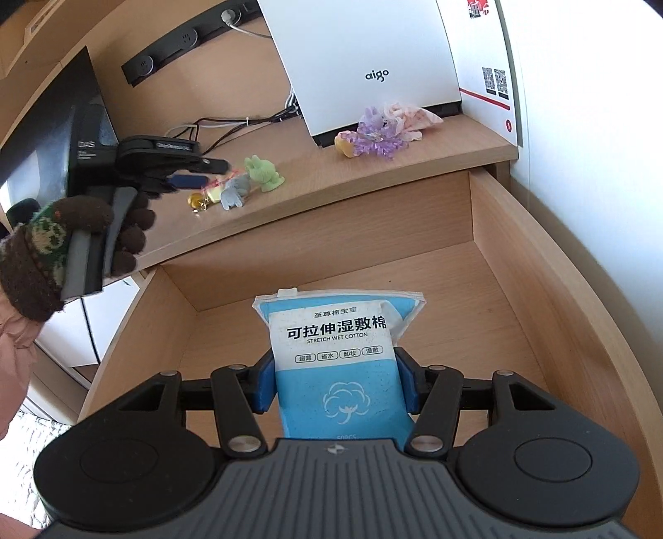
Q1. Which of the point at (383,57) and the point at (449,412) is the camera farther from?
A1. point at (383,57)

Q2. Which of the point at (419,491) and the point at (176,360) is the camera farther from?
A2. point at (176,360)

Q3. Which of the point at (138,123) and the point at (451,104) is the camera farther from?
A3. point at (138,123)

Q4. what depth is the point at (305,401) at
I need it in centimeters. Roughly is fine.
A4. 10

Q5. How far are the point at (451,104) and the point at (305,401) from each other (centimeters)? Roughly is fine.
A5. 43

